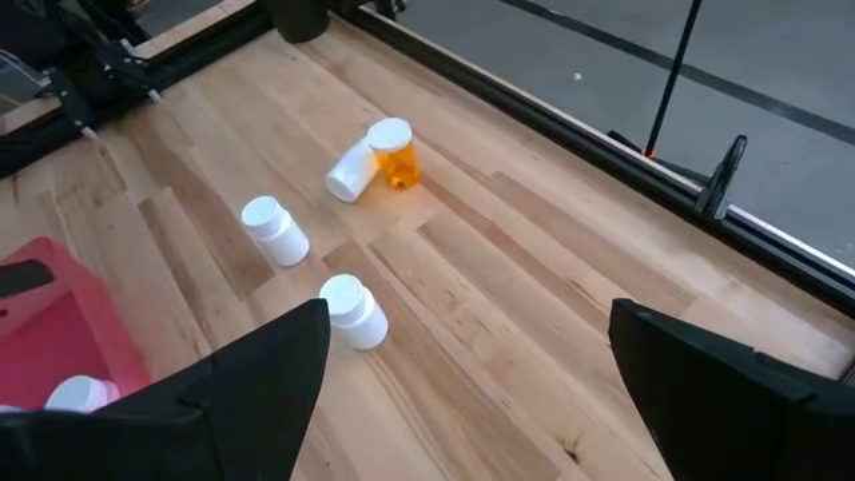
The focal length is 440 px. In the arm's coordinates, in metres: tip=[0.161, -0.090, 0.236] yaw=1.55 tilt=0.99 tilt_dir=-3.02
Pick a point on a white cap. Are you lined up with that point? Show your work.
White cap: at (390, 132)
Spot straight below the gripper: (521, 465)
Gap right in the image ≈ -0.096 m
Gap up in the image ≈ 0.292 m
Image right, in the arm's axes = (cos(yaw), sin(yaw)) = (cos(1.55), sin(1.55)) = (0.021, 1.000)
Image up, in the arm's axes = (-sin(yaw), cos(yaw)) = (-1.000, 0.021)
Move = gap right × image right + gap up × image up = -0.096 × (0.021, 1.000) + 0.292 × (-1.000, 0.021) = (-0.294, -0.090) m
Target = tip + move = (0.161, -0.090) + (-0.294, -0.090) = (-0.133, -0.180) m
Distance to move = √((-0.294)² + (-0.090)²) = 0.307 m
Lined up (within 0.02 m)? 0.307 ≥ 0.02, so no
